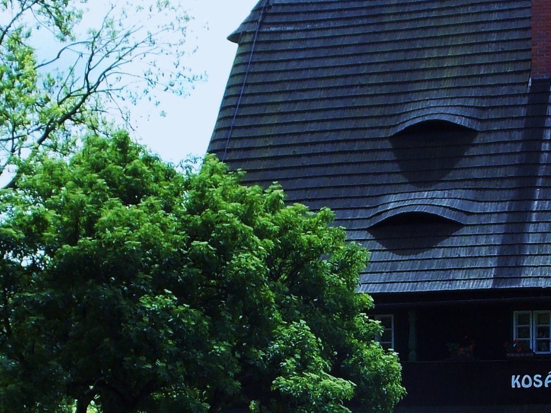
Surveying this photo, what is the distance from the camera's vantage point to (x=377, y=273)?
1235 inches

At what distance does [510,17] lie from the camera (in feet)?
119

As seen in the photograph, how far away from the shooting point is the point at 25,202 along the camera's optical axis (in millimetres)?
21247

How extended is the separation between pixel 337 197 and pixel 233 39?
772 cm

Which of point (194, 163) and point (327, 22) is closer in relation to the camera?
point (194, 163)

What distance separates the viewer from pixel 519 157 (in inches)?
1292

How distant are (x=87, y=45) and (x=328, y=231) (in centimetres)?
1743

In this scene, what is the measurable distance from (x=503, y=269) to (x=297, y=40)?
35.2 feet

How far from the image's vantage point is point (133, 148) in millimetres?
22231

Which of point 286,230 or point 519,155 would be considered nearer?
point 286,230

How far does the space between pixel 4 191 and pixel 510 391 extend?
1255 centimetres

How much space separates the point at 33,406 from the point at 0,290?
193 centimetres

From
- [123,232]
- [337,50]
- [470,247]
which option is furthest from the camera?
[337,50]

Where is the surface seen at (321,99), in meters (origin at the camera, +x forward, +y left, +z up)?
(36.21, -1.22, 2.82)

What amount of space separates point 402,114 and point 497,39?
3402 mm

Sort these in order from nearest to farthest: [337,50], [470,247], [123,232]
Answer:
[123,232], [470,247], [337,50]

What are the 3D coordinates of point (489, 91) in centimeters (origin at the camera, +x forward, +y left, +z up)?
(3467, -542, 290)

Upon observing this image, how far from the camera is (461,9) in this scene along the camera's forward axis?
3713 cm

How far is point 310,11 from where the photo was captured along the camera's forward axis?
1524 inches

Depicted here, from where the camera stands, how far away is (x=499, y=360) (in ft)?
97.2

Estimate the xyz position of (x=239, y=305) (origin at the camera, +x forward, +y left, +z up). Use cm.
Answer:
(2014, 52, -147)

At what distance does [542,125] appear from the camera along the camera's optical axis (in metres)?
33.3

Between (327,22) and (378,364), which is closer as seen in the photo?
(378,364)
